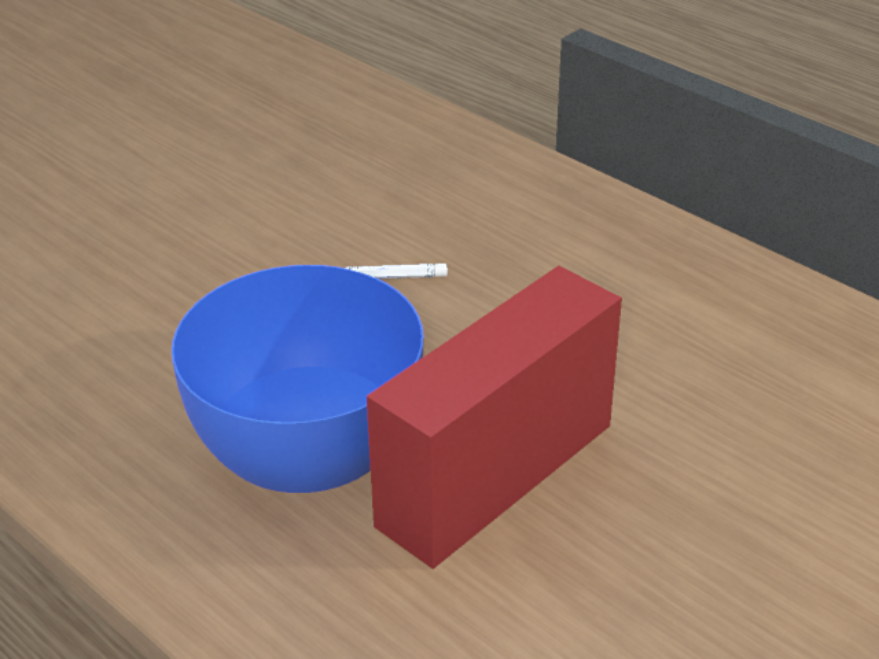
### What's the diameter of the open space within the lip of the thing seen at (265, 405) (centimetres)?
17 cm.

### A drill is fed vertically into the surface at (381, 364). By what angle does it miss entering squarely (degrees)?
66°.

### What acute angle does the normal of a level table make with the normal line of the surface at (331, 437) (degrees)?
87°.

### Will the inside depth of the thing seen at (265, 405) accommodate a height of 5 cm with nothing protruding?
Yes.

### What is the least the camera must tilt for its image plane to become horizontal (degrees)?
51°.

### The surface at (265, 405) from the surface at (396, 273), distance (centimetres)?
18 cm.

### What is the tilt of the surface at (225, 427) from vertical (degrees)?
2°.

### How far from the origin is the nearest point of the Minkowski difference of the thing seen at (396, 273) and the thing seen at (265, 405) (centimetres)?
10 cm.

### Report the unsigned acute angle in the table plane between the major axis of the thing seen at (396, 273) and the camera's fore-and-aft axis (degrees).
88°.

